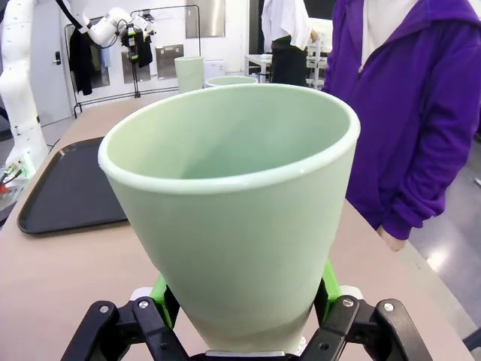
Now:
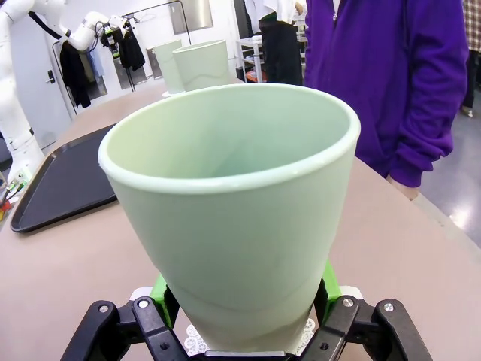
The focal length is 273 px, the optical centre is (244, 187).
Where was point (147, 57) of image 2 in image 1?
[155, 56]
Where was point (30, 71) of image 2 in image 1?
[38, 48]
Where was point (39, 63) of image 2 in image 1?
[50, 43]
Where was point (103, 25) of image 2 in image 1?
[126, 24]
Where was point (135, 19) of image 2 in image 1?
[150, 16]
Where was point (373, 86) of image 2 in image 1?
[383, 143]
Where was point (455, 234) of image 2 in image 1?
[430, 277]
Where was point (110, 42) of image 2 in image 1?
[131, 43]
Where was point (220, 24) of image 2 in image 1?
[232, 36]
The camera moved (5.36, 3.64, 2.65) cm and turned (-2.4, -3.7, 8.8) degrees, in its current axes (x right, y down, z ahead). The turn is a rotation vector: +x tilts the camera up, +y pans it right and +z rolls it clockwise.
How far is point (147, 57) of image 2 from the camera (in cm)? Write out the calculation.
In image 1: (155, 56)
Lens distortion: too large to triangulate
Estimated depth ≈ 341.1 cm
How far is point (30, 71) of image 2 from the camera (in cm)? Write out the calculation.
In image 1: (38, 48)
Lens distortion: too large to triangulate
Estimated depth ≈ 260.0 cm
